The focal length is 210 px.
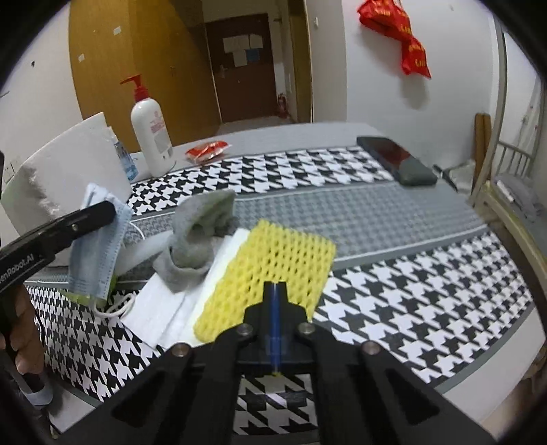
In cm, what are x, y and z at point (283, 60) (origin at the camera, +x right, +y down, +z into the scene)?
(15.8, -282.9, 257.4)

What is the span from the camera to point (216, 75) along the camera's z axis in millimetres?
2758

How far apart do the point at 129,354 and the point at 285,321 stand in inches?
5.49

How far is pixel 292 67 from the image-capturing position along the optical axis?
2.130m

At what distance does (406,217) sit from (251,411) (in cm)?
23.0

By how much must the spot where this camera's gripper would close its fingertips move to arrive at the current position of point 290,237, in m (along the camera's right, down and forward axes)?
(0.013, -0.033, 0.041)

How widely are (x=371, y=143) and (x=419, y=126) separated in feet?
4.327

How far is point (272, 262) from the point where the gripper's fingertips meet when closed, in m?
0.030

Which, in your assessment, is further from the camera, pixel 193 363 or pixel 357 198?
pixel 357 198

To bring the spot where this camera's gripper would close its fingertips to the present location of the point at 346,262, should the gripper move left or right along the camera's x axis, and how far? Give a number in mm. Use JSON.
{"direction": "right", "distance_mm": 60}

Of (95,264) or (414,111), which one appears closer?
(95,264)

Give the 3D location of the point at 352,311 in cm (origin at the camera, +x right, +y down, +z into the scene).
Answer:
(5.7, 5.7, 13.7)

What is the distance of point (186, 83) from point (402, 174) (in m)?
2.387

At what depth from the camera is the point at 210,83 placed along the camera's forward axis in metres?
2.693

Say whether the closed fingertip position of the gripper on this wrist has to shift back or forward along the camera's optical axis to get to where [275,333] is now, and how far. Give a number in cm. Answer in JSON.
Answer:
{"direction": "back", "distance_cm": 4.7}

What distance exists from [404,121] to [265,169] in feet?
4.522

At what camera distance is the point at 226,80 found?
2851 mm

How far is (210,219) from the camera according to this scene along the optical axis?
0.172 metres

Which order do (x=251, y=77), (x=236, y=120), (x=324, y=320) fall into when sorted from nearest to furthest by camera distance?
(x=324, y=320)
(x=251, y=77)
(x=236, y=120)

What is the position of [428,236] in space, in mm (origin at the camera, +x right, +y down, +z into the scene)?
(161, 4, 175)

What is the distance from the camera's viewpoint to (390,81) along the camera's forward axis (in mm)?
897

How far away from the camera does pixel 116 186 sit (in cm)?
26.0

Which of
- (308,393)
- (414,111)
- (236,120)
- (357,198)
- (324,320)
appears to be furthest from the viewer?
(236,120)

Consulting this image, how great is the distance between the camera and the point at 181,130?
164.4 centimetres

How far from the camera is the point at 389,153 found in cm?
29.0

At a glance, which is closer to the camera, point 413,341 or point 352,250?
point 413,341

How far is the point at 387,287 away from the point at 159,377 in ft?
0.527
